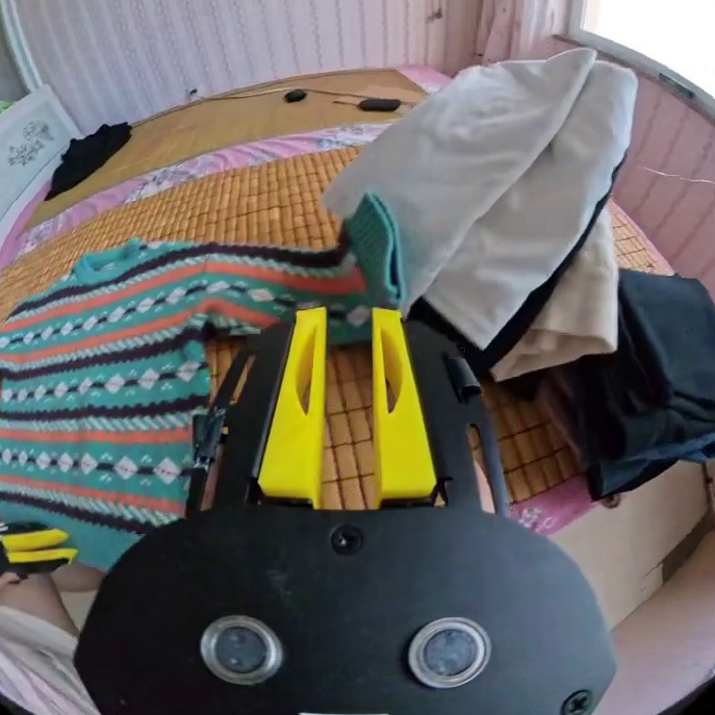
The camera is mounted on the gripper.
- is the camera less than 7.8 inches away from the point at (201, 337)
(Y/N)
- N
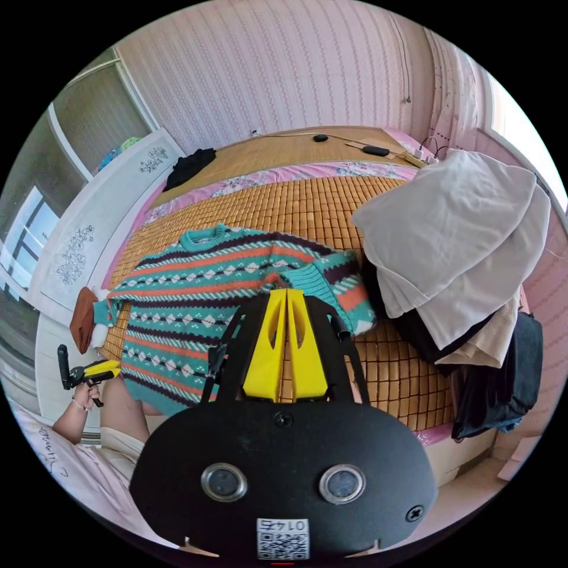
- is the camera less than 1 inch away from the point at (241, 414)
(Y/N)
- N
